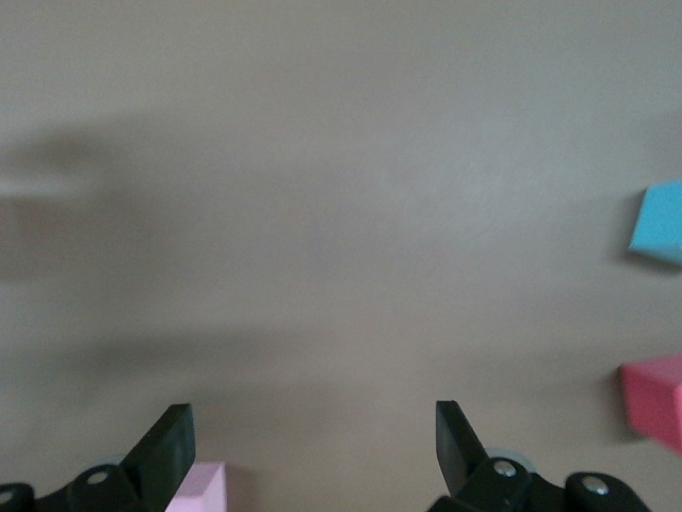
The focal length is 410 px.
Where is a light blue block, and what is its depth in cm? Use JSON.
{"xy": [656, 237], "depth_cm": 34.9}
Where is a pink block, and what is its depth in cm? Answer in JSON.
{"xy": [652, 381], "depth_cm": 33.9}
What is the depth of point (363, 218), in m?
0.377
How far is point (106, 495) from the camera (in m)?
0.096
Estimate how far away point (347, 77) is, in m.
0.376
